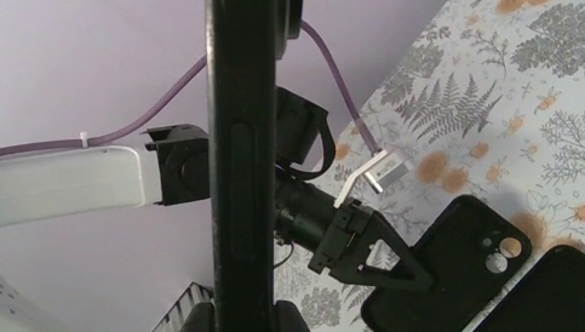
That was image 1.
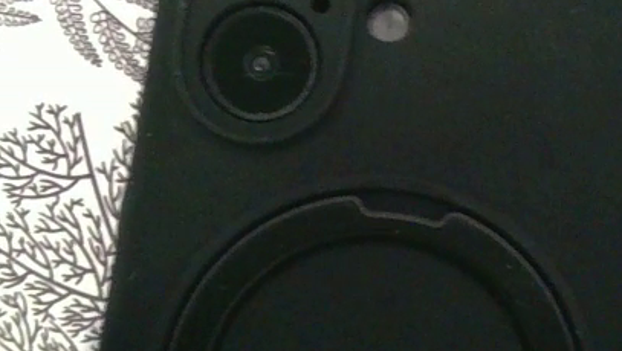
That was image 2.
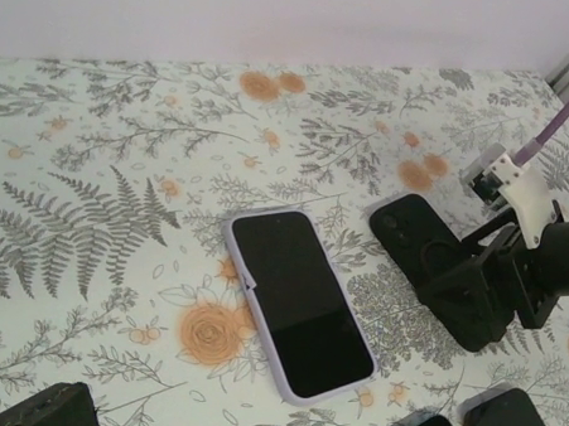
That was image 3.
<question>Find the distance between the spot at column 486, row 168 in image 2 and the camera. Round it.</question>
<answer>I'd estimate 9 cm.</answer>
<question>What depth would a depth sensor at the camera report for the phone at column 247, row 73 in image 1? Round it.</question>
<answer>It's 6 cm away.</answer>
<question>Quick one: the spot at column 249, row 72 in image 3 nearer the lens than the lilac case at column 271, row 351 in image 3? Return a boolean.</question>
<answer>False</answer>
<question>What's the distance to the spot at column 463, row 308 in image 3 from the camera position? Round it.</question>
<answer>43 cm.</answer>
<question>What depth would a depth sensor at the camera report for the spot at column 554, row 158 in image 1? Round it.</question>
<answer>I'd estimate 49 cm.</answer>
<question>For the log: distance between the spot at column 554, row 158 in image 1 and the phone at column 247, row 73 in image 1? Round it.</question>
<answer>Straight line: 49 cm.</answer>
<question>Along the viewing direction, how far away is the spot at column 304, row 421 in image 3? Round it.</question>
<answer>Approximately 37 cm.</answer>
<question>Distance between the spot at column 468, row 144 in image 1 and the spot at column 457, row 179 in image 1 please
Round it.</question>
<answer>They're about 4 cm apart.</answer>
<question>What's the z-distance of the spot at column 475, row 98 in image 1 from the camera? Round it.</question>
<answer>Depth: 61 cm.</answer>
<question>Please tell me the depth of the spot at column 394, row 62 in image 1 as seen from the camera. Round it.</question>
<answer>It's about 84 cm away.</answer>
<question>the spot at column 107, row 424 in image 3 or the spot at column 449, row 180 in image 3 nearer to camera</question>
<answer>The spot at column 107, row 424 in image 3 is closest.</answer>
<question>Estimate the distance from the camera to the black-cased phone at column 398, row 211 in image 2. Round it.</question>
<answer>I'd say 9 cm.</answer>
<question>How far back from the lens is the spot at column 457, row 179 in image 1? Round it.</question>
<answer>About 56 cm from the camera.</answer>
